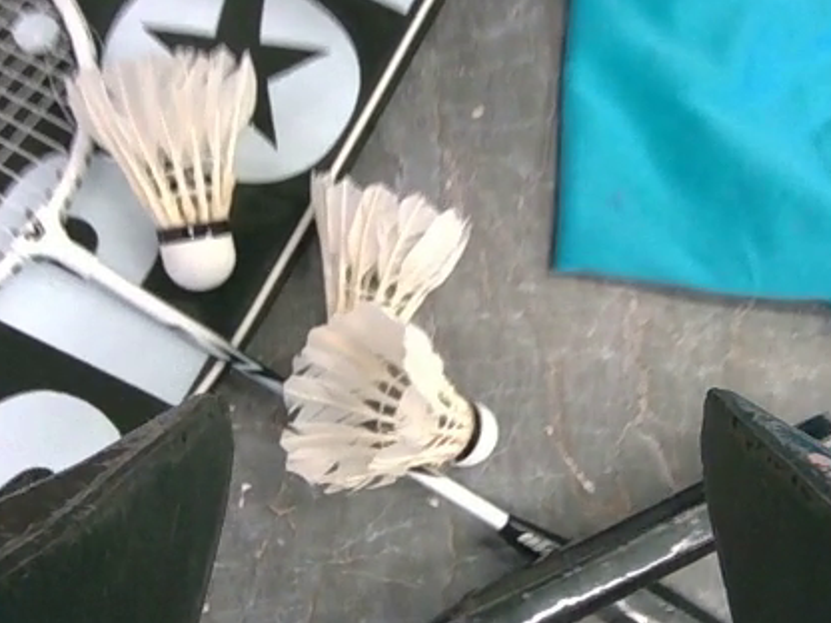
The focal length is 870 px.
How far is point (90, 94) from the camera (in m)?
0.30
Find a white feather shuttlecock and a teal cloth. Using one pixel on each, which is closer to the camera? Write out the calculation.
White feather shuttlecock: pixel (388, 422), depth ≈ 31.1 cm
Teal cloth: pixel (782, 172), depth ≈ 37.0 cm
Comparison: 31.1 < 37.0
Answer: white feather shuttlecock
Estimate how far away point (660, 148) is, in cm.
37.7
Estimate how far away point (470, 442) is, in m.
0.33
